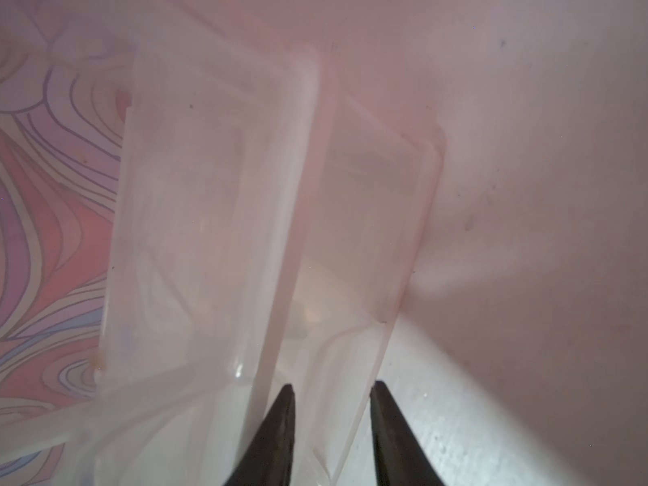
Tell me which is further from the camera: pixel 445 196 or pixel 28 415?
pixel 28 415

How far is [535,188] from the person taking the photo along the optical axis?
0.088 metres

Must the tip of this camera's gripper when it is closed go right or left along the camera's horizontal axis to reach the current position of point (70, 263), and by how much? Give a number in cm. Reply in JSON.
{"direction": "left", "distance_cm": 45.1}

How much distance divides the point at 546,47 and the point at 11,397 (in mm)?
800

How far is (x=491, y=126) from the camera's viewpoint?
0.319 feet

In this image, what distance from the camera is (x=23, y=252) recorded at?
1.507 feet

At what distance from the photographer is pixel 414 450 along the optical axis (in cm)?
6.4

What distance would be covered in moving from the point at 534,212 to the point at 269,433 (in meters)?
0.103

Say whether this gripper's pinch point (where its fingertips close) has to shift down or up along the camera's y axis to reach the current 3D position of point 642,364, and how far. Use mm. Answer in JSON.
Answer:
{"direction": "up", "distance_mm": 19}

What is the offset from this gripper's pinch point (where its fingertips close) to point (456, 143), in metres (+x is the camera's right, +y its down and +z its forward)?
(0.048, -0.087, 0.011)

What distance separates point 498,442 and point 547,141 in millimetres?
99

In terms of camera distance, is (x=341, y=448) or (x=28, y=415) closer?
(x=341, y=448)

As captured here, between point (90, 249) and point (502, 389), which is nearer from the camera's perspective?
point (502, 389)

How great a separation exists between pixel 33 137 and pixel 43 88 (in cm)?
7.0

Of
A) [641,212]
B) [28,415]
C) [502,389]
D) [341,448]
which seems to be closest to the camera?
[641,212]

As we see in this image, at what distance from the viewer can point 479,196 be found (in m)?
0.100

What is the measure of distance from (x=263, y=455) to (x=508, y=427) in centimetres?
8.6

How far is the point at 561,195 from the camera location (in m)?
0.084

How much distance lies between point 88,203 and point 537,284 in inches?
25.15

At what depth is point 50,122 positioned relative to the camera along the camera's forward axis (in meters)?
0.442

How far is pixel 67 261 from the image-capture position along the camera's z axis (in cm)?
49.6

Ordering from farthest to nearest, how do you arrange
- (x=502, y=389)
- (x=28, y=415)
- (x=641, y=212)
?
1. (x=28, y=415)
2. (x=502, y=389)
3. (x=641, y=212)

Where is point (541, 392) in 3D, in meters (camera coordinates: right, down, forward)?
(0.072, 0.046, 0.087)

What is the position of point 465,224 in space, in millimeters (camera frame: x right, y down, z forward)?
(55, -7, 104)

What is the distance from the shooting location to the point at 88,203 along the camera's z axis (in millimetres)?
497

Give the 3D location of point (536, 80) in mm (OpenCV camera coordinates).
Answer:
(71, -51, 88)

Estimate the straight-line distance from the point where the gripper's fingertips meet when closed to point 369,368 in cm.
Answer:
4.3
